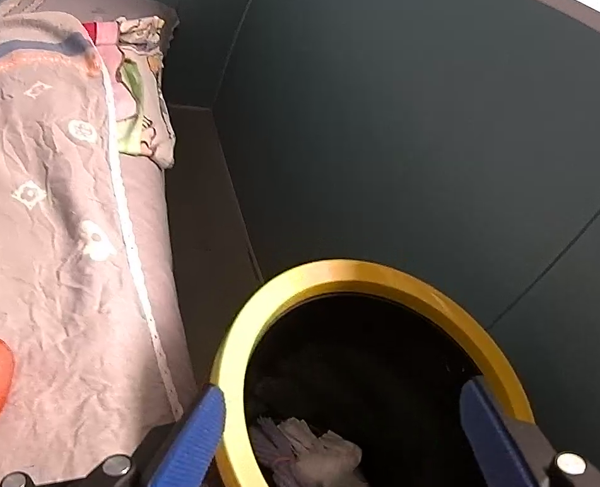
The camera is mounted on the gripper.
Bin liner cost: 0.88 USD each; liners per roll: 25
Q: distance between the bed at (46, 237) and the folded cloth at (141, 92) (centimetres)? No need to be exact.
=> The distance is about 34 cm.
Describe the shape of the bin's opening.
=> Round
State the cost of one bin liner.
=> 0.88 USD
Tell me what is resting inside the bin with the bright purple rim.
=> The rim is yellow; crumpled whitish material is inside.
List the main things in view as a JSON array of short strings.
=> ["round bin", "bed with a printed sheet", "patterned fabric", "dark wall", "crumpled whitish material", "gripper fingers", "orange-red object"]
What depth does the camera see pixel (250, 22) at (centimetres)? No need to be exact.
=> Estimated at 132 cm.
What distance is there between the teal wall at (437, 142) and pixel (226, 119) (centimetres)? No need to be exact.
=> That's roughly 110 cm.
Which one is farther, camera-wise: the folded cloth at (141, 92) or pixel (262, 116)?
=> Pixel (262, 116) is further.
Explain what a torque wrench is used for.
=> A torque wrench is used to tighten a bolt or nut to a specific torque.
